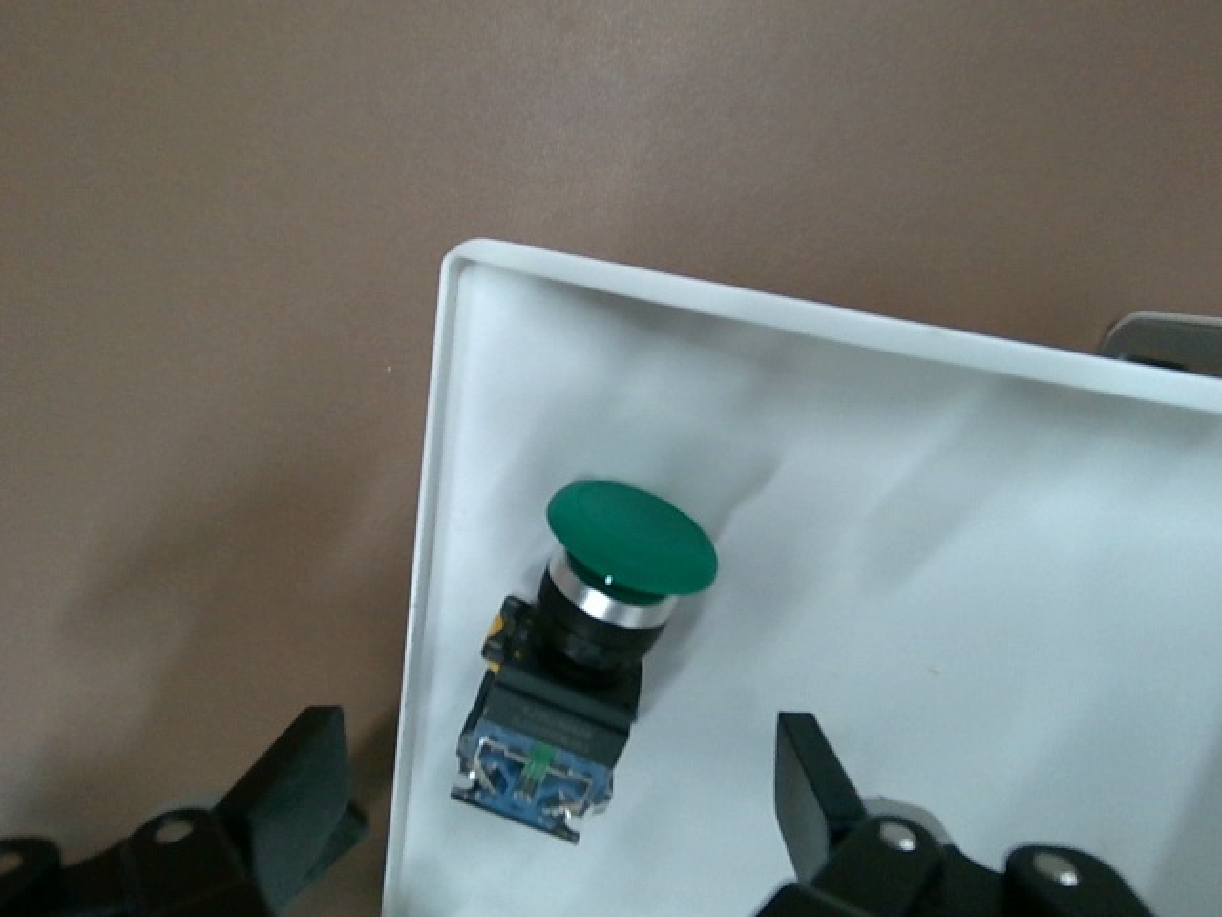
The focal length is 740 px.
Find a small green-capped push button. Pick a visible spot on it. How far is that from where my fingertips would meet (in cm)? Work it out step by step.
Where the fingertips would meet: at (567, 730), depth: about 16.4 cm
Small green-capped push button: at (634, 545), depth: about 18.4 cm
Ahead = object depth - fingertip depth = 18.4 - 16.4 = 2.0 cm
Right of the fingertips: about 1.6 cm
Down from the fingertips: about -3.9 cm
Total distance = sqrt(ahead^2 + right^2 + down^2) = sqrt(2.0^2 + 1.6^2 + (-3.9)^2) = 4.7 cm
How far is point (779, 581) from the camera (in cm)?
20.4
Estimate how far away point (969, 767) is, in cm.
20.7
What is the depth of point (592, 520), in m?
0.187
